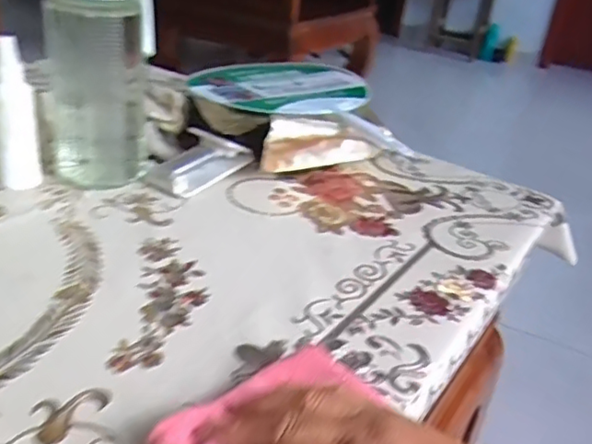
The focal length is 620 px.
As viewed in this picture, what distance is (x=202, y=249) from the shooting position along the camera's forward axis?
527 mm

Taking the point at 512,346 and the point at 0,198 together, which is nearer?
the point at 0,198

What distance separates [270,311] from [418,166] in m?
0.366

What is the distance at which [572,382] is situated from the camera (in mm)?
1233

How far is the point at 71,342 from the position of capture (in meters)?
0.409

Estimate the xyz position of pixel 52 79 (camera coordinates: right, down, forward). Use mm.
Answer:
(-223, -131, 566)

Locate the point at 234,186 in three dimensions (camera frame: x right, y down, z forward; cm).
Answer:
(-6.4, -3.7, 63.9)

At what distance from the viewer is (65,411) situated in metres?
0.356

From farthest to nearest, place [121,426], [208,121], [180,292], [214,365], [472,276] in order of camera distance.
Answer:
[208,121], [472,276], [180,292], [214,365], [121,426]

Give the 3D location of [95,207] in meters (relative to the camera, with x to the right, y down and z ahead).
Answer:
(-0.186, -0.014, 0.572)

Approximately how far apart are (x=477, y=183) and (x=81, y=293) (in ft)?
1.544

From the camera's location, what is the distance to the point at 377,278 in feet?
1.725

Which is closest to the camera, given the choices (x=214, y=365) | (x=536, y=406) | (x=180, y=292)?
(x=214, y=365)

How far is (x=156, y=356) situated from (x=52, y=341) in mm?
69

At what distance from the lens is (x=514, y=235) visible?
2.060 feet

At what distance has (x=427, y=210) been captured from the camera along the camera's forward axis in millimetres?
658

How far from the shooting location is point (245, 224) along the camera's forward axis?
1.893 feet

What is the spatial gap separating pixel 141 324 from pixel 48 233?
147 millimetres

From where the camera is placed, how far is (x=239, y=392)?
14.53 inches

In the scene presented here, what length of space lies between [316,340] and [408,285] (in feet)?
0.378

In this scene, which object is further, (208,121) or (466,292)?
(208,121)

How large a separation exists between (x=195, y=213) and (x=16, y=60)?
205 mm

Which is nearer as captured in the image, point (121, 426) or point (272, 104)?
point (121, 426)
